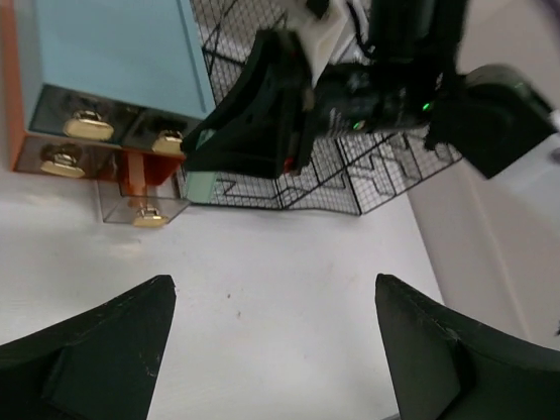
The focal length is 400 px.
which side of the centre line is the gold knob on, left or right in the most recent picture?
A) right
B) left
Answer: B
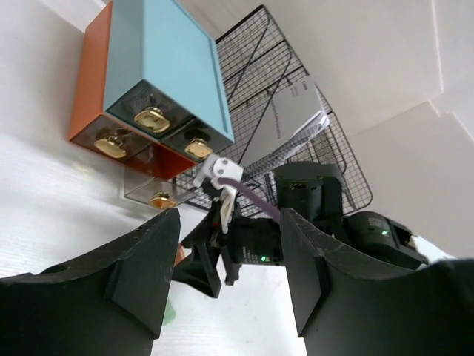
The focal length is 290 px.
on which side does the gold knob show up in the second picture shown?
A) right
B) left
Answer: B
